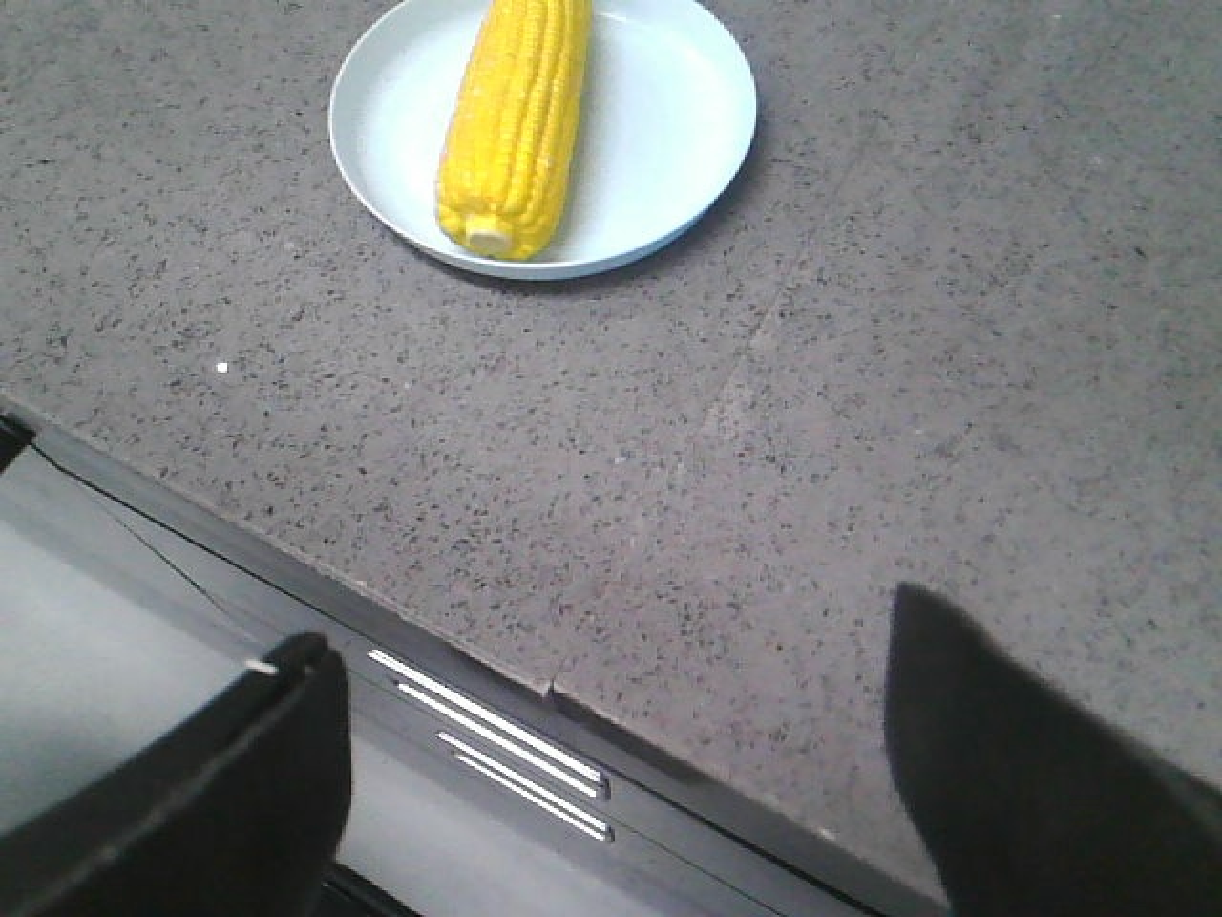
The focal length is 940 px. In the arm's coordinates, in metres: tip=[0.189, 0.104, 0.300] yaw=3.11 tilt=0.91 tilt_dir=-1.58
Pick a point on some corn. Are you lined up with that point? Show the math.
Corn: at (503, 176)
Where the gripper would land if lowered vertically: (648, 882)
Offset right in the picture ≈ -0.045 m
Offset up in the picture ≈ 0.236 m
Picture right, in the arm's axes = (cos(yaw), sin(yaw)) = (cos(3.11), sin(3.11)) = (-1.000, 0.032)
Picture up, in the arm's axes = (-sin(yaw), cos(yaw)) = (-0.032, -1.000)
Move = offset right × picture right + offset up × picture up = -0.045 × (-1.000, 0.032) + 0.236 × (-0.032, -1.000) = (0.037, -0.237) m
Target = tip + move = (0.189, 0.104) + (0.037, -0.237) = (0.226, -0.133) m
Length of the move = √(0.037² + (-0.237)²) = 0.240 m
Lined up (within 0.02 m)? 0.240 ≥ 0.02, so no
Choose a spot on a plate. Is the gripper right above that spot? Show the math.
Plate: at (669, 106)
Where the gripper would land if lowered vertically: (648, 882)
Offset right in the picture ≈ 0.021 m
Offset up in the picture ≈ 0.321 m
Picture right, in the arm's axes = (cos(yaw), sin(yaw)) = (cos(3.11), sin(3.11)) = (-1.000, 0.032)
Picture up, in the arm's axes = (-sin(yaw), cos(yaw)) = (-0.032, -1.000)
Move = offset right × picture right + offset up × picture up = 0.021 × (-1.000, 0.032) + 0.321 × (-0.032, -1.000) = (-0.031, -0.320) m
Target = tip + move = (0.189, 0.104) + (-0.031, -0.320) = (0.158, -0.216) m
Length of the move = √((-0.031)² + (-0.320)²) = 0.321 m
Lined up (within 0.02 m)? 0.321 ≥ 0.02, so no
